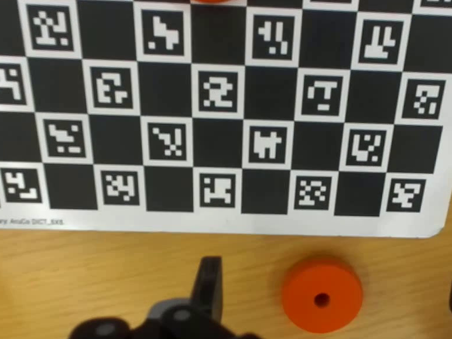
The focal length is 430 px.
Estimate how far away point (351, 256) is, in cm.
19.9
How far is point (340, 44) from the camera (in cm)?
15.9
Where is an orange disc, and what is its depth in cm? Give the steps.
Position in the image: (322, 288)
Edges: (282, 295), (362, 295)
Size in the image = 362 - 282 = 80 px
Actual size ~ 3.7 cm
Depth = focal length * actual size / size in the image = 430 * 3.7 / 80 = 19.9 cm
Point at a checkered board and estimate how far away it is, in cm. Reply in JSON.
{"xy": [236, 116], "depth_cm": 16.8}
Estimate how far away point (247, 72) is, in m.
0.162
